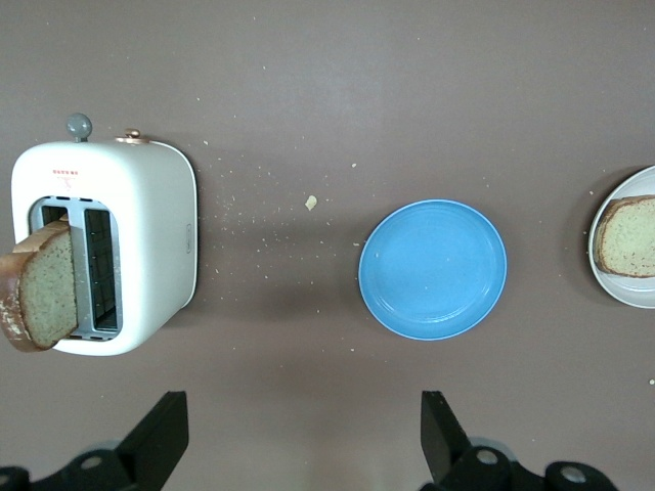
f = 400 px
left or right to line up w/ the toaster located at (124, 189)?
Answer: left
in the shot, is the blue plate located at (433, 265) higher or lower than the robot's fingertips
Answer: Higher
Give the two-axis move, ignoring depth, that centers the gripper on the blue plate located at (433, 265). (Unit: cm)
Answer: 15.1 right, 0.7 up
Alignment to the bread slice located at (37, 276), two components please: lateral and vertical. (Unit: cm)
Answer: 24.9 left, 2.3 up
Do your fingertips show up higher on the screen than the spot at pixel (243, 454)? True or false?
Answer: True
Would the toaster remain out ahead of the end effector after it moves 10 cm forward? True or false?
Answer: True
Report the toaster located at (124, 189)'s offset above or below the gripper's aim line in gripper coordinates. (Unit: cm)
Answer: 10.1 up
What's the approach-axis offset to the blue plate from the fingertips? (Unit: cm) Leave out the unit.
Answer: 38.5
